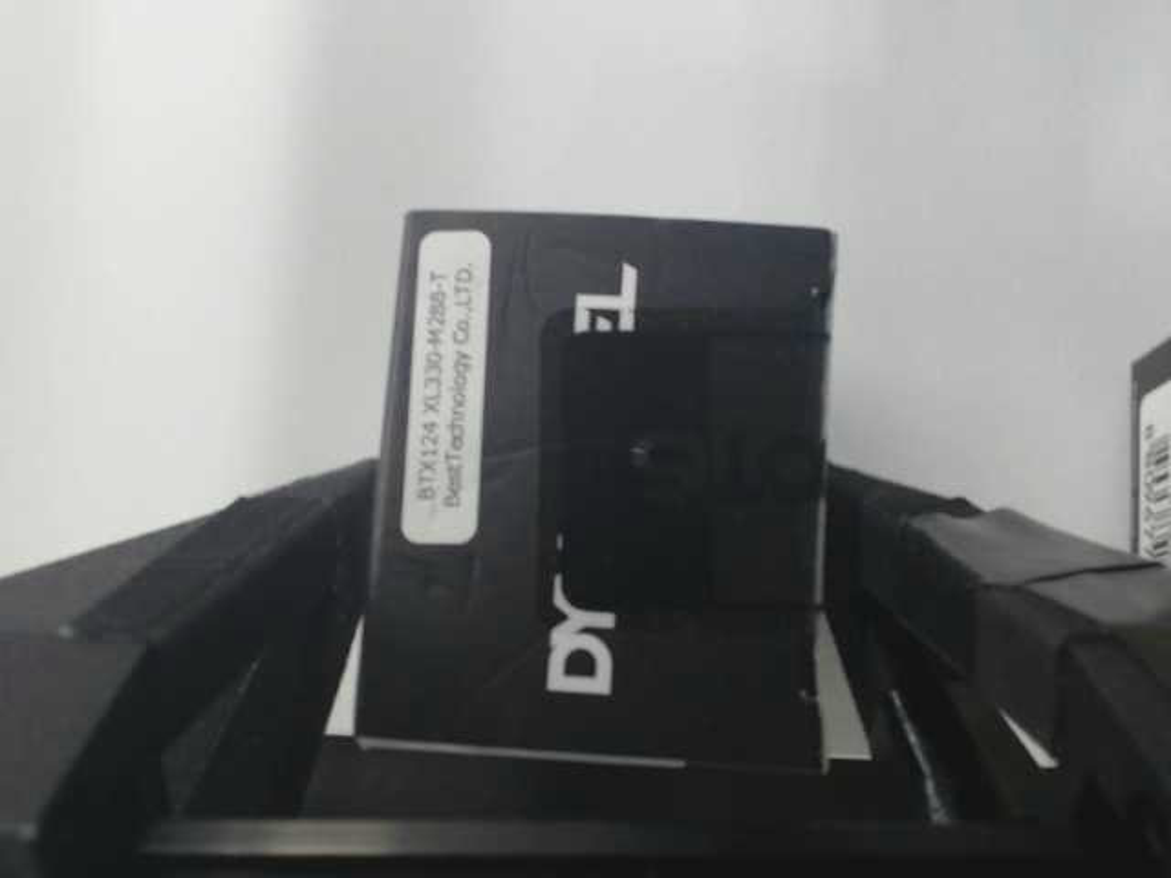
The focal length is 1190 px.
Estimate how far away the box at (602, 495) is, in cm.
12.5
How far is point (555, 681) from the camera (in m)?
0.120
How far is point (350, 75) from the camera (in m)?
0.196
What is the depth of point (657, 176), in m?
0.189
